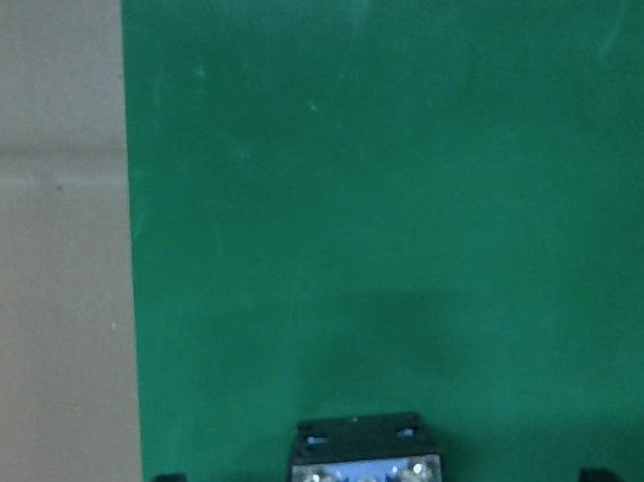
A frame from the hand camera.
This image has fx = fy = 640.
the surface at column 246, row 37 z-depth (inches): 5.9
measured depth of the surface at column 641, row 369 (inches): 6.1
the surface at column 641, row 369–the surface at column 549, row 446 distance (inches): 1.2
Euclidean distance the surface at column 360, row 367 to the surface at column 531, row 397 (inches): 1.7
closer one (the surface at column 549, row 446, the surface at column 124, row 278): surface at column 549, row 446
Distance (the surface at column 418, row 182, the surface at column 124, row 278) (inches): 4.9
the surface at column 418, row 182 observed depth (inches): 6.0
